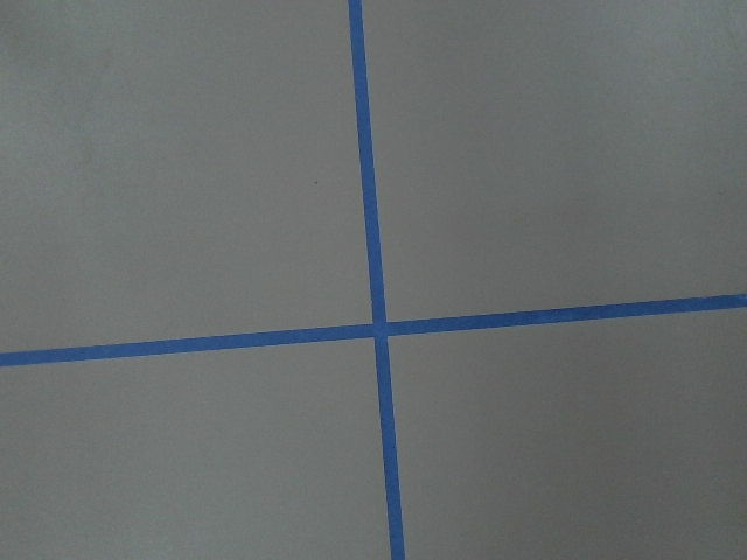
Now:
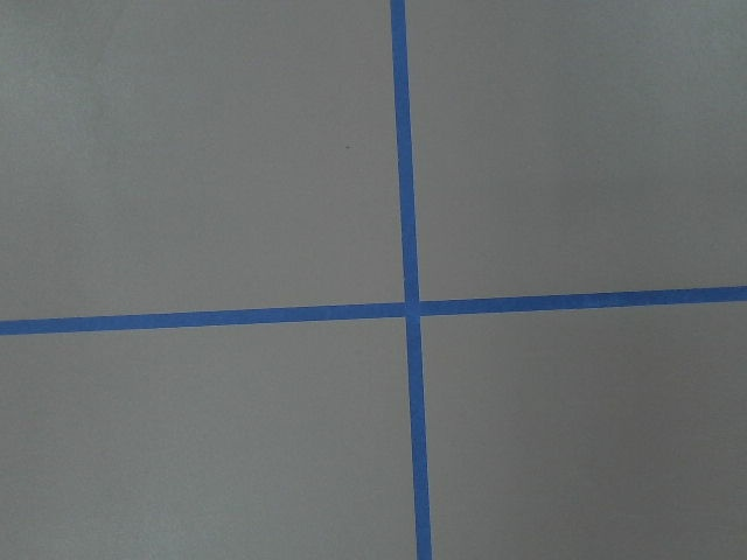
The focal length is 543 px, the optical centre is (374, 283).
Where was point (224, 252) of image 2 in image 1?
[204, 282]
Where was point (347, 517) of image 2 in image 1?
[324, 529]
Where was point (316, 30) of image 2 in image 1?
[285, 77]
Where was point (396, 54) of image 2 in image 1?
[358, 96]
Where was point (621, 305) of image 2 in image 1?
[574, 319]
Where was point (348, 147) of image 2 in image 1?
[316, 182]
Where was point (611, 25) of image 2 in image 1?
[553, 63]
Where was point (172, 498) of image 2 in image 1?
[159, 516]
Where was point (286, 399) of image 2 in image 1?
[265, 418]
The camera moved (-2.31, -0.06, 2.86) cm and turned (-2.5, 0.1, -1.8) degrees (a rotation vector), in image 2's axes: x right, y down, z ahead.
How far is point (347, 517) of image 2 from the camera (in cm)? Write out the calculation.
In image 1: (324, 529)
Lens distortion: small
Corrected for the turn = (324, 529) rotated by (2.5, -0.1, 1.8) degrees = (317, 499)
Shift in x = 317 − 347 = -30 px
Pixels from centre = 317 − 374 = -57 px
Depth = (focal length × move right − pixels from centre × move ahead) / shift = (543 × (-2.31) − (-57) × 2.86) / (-30) = (-1254.33 − (-163.02)) / (-30) = -1091.31 / (-30) = 36.4 cm
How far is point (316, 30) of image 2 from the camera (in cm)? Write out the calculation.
In image 1: (285, 77)
Lens distortion: small
Corrected for the turn = (285, 77) rotated by (2.5, -0.1, 1.8) degrees = (289, 47)
Shift in x = 289 − 316 = -27 px
Pixels from centre = 289 − 374 = -85 px
Depth = (focal length × move right − pixels from centre × move ahead) / shift = (543 × (-2.31) − (-85) × 2.86) / (-27) = (-1254.33 − (-243.1)) / (-27) = -1011.23 / (-27) = 37.5 cm
